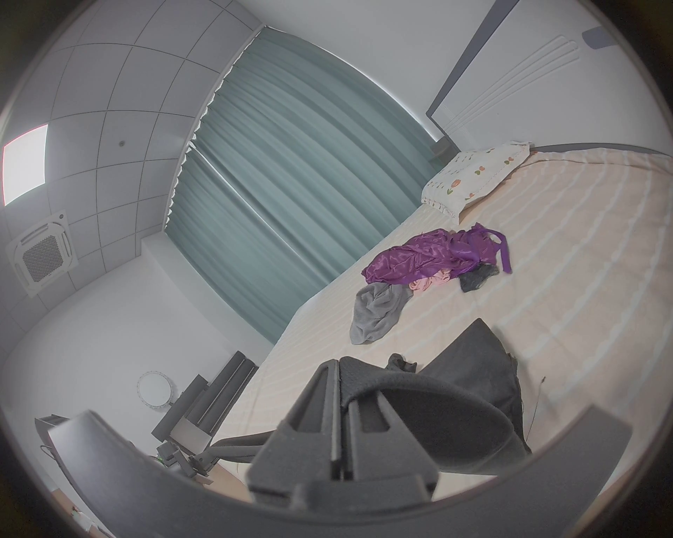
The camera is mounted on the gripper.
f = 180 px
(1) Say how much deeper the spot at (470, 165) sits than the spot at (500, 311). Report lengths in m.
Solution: 0.33 metres.
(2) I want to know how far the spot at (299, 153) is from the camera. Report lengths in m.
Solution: 1.48 metres.
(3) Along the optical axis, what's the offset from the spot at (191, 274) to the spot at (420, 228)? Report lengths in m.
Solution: -1.57 metres.
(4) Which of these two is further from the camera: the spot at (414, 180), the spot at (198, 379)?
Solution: The spot at (198, 379).
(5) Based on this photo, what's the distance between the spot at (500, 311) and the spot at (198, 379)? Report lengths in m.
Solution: 2.84 metres.
